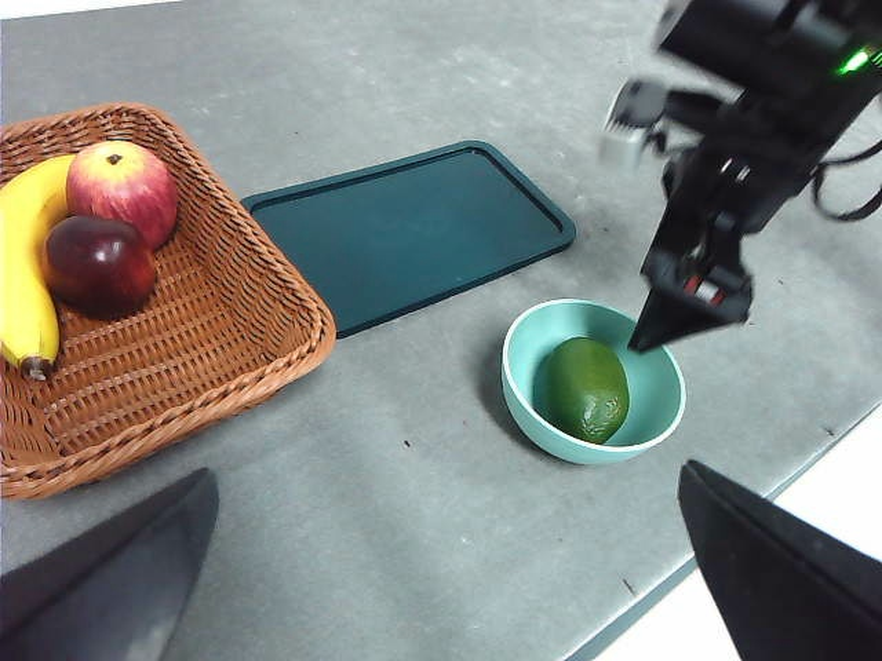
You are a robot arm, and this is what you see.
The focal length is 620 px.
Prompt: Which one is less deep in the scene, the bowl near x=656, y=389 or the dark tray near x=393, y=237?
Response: the bowl

